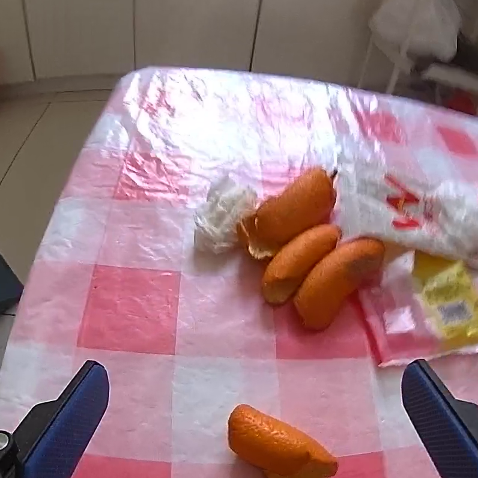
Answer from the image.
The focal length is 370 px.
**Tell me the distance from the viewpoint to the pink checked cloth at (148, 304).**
20.5 centimeters

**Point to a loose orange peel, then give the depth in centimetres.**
(280, 449), 14.6 centimeters

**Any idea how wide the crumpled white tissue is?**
3.0 centimeters

